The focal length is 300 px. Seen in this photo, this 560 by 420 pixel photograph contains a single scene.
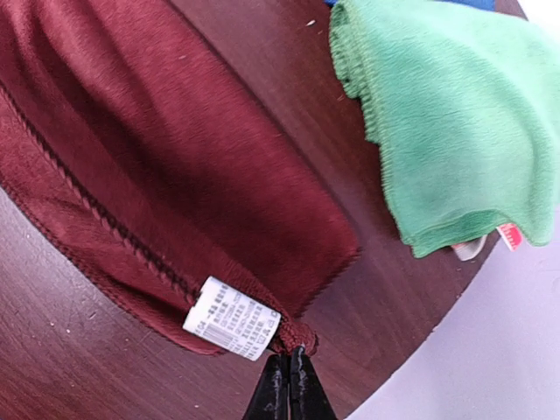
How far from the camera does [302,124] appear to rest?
168 millimetres

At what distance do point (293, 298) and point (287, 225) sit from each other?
0.045 meters

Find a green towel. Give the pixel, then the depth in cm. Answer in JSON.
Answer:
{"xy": [455, 122], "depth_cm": 12.8}

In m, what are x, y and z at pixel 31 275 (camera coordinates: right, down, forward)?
(-0.151, 0.040, 0.129)

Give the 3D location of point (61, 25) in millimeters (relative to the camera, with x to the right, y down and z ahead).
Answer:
(-128, -105, 114)

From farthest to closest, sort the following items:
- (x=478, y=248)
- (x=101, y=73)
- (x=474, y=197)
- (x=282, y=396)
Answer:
(x=478, y=248)
(x=474, y=197)
(x=101, y=73)
(x=282, y=396)

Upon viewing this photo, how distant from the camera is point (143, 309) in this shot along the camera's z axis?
137 mm

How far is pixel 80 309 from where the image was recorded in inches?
5.51

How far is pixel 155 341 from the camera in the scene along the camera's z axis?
155 mm

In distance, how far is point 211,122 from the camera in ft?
0.498

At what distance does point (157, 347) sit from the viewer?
0.156 m

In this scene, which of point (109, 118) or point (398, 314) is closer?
point (109, 118)

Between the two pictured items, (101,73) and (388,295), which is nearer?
(101,73)

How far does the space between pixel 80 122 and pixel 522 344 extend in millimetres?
369

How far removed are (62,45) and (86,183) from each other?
87 millimetres

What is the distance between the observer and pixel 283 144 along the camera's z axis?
0.534 ft

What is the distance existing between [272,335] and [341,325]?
116mm

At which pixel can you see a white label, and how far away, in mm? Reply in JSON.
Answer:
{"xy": [232, 319], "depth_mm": 83}

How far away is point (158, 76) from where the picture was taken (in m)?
0.141
